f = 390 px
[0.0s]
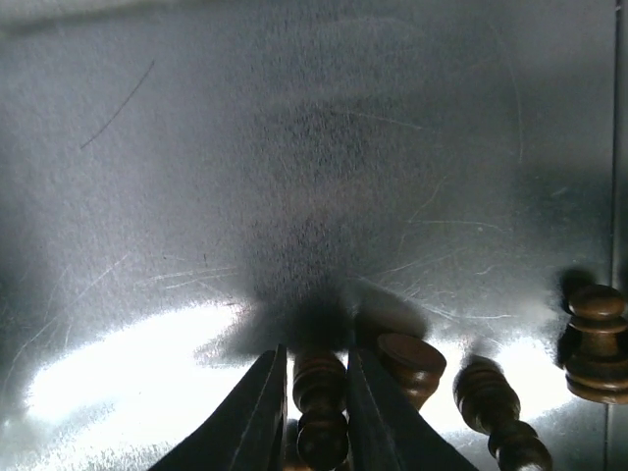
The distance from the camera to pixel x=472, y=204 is 0.10m.
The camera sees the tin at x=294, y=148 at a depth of 0.09m.
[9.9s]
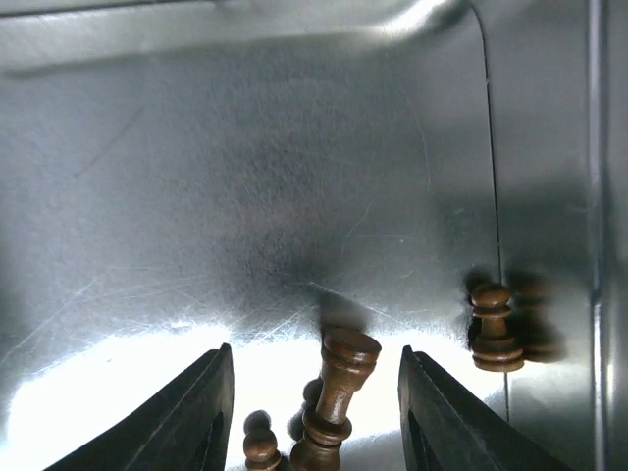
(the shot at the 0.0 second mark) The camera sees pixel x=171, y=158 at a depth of 0.09m.
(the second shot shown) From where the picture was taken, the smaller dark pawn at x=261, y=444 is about 0.12m away.
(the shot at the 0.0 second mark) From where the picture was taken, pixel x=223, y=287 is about 0.10m away.
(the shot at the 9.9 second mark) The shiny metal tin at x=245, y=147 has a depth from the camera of 0.11m.
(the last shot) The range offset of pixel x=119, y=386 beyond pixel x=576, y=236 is 0.02m.
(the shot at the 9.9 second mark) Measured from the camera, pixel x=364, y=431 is 0.13m away.
